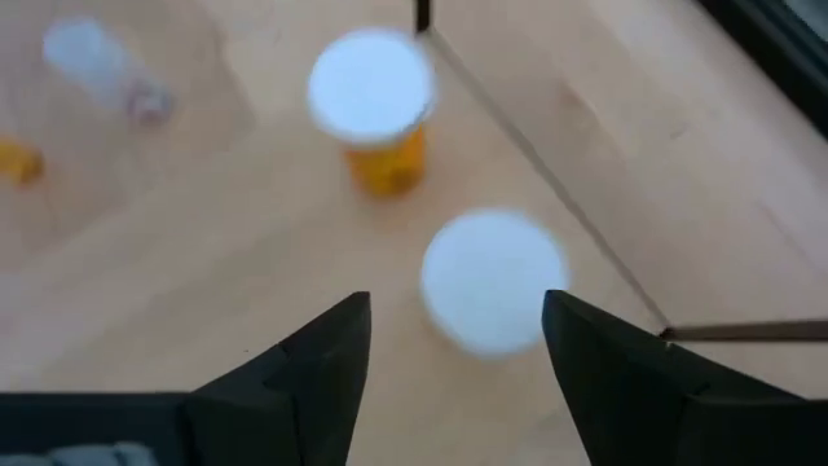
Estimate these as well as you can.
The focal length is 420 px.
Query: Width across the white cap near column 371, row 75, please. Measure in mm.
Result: 45
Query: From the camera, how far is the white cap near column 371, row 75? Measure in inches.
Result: 5.9
